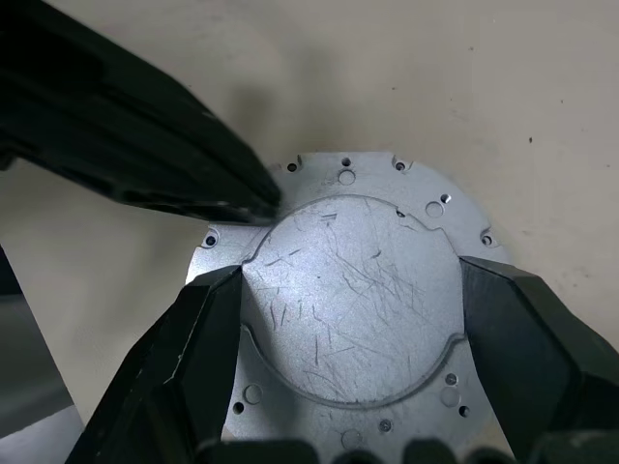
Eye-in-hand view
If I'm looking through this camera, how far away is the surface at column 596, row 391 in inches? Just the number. 2.3
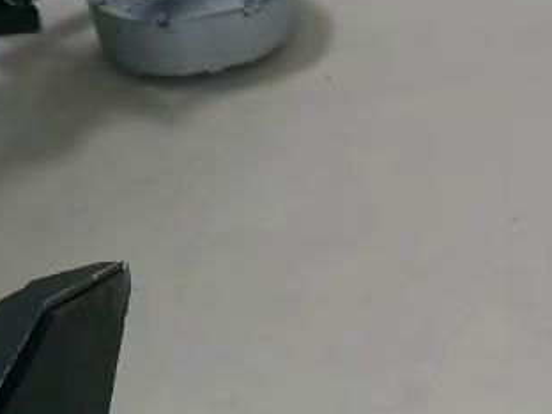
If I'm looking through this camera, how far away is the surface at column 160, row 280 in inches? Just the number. 8.4
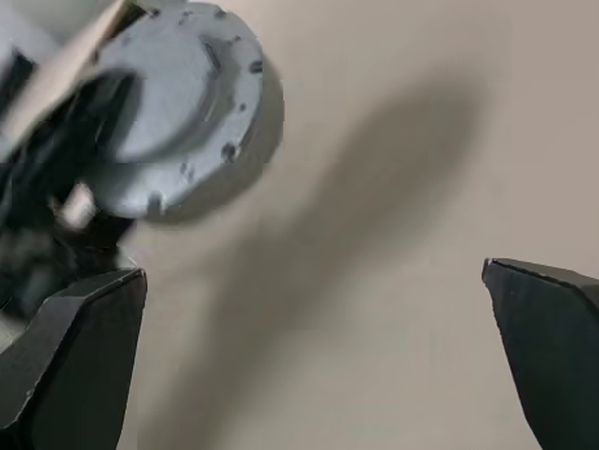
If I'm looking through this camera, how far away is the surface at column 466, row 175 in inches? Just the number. 8.0
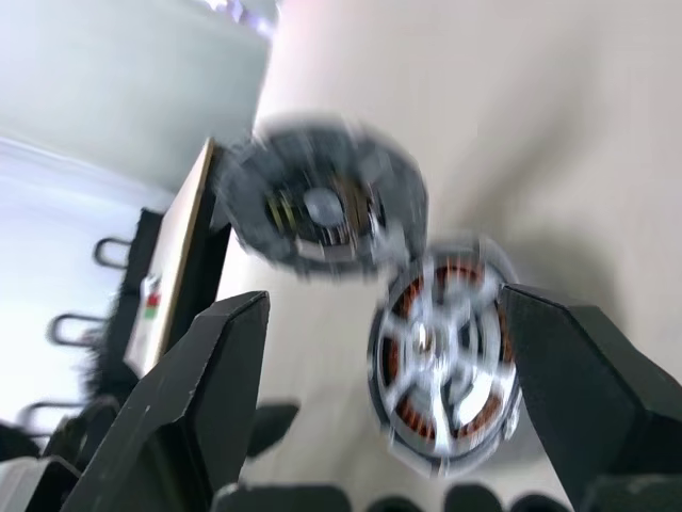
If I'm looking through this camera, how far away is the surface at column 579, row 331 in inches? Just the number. 2.9
